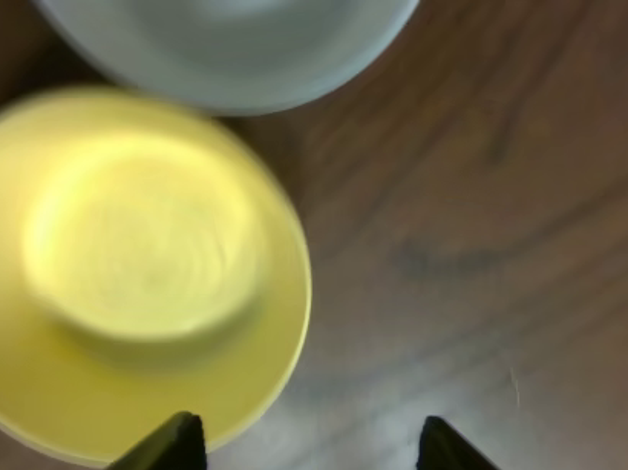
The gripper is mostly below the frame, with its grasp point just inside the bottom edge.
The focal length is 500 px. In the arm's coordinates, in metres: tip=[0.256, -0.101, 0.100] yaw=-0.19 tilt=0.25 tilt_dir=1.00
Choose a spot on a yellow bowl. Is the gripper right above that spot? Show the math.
Yellow bowl: pixel (114, 259)
Going straight down, the gripper lands at: (285, 334)
Offset right in the picture ~ -0.065 m
Offset up in the picture ~ 0.020 m
Picture right, in the arm's axes = (cos(yaw), sin(yaw)) = (cos(-0.19), sin(-0.19)) = (0.982, -0.189)
Picture up, in the arm's axes = (-sin(yaw), cos(yaw)) = (0.189, 0.982)
Move = offset right * picture right + offset up * picture up = -0.065 * (0.982, -0.189) + 0.020 * (0.189, 0.982) = (-0.060, 0.032) m
New position = tip + move = (0.256, -0.101) + (-0.060, 0.032) = (0.196, -0.069) m
Length of the move = sqrt((-0.060)**2 + 0.032**2) = 0.068 m
Lined up (within 0.02 m)? 0.068 >= 0.02, so no
